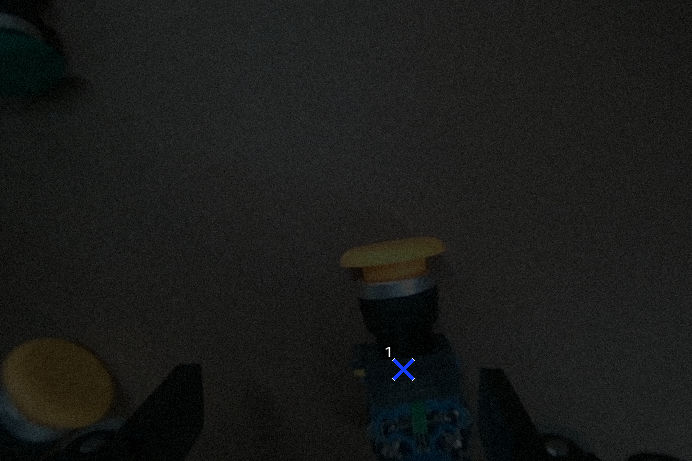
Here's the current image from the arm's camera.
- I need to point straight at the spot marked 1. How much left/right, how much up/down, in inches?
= right 0.8 and up 0.1
